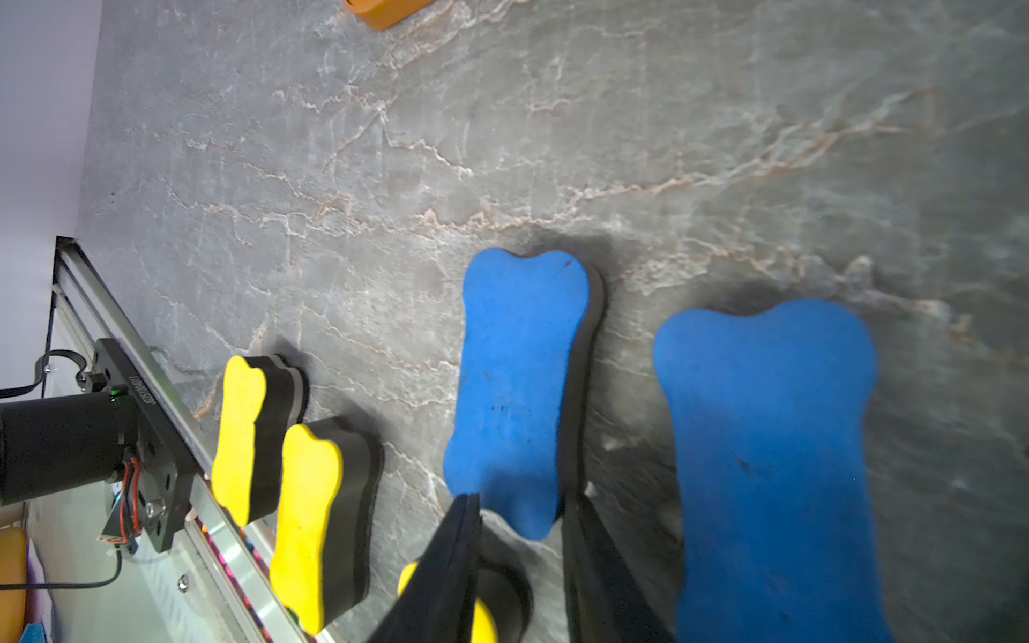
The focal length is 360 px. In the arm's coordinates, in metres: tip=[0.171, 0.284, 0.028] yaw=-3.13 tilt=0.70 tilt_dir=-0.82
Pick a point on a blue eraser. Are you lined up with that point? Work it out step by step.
Blue eraser: at (530, 300)
Going straight down, the gripper lands at: (518, 518)
Error right in the image ~ 0.005 m
Error up in the image ~ 0.053 m
Image right, in the arm's axes = (cos(yaw), sin(yaw)) = (cos(-3.13), sin(-3.13)) = (-1.000, -0.012)
Image up, in the arm's axes = (-sin(yaw), cos(yaw)) = (0.012, -1.000)
Move = error right * image right + error up * image up = 0.005 * (-1.000, -0.012) + 0.053 * (0.012, -1.000) = (-0.004, -0.053) m
Goal = tip + move = (0.171, 0.284) + (-0.004, -0.053) = (0.167, 0.231) m
Length of the move = sqrt((-0.004)**2 + (-0.053)**2) = 0.053 m
Lined up (within 0.02 m)? 0.053 >= 0.02, so no
